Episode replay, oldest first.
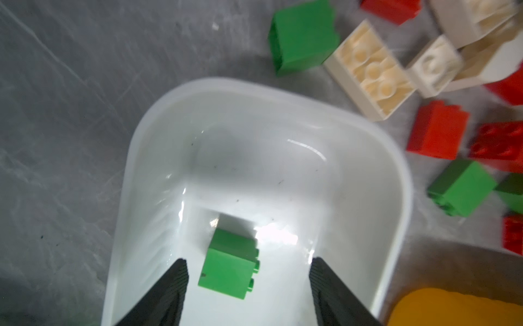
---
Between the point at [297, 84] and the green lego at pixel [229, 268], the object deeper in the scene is the point at [297, 84].
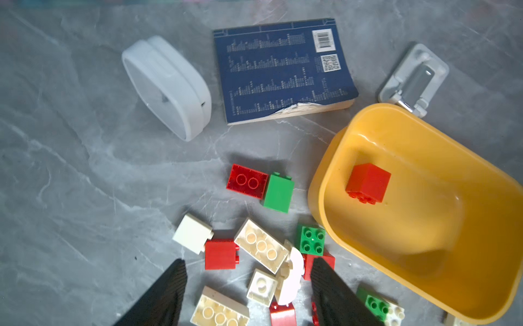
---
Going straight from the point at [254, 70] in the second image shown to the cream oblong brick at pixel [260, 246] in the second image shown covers 22cm.
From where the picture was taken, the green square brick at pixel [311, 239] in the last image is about 24cm away.
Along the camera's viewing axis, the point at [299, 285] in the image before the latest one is 17cm out.
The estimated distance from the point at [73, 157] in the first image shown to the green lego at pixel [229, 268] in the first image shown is 16cm.
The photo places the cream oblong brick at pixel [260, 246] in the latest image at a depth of 23cm.
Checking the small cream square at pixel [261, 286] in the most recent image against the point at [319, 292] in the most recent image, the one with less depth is the point at [319, 292] in the most recent image.
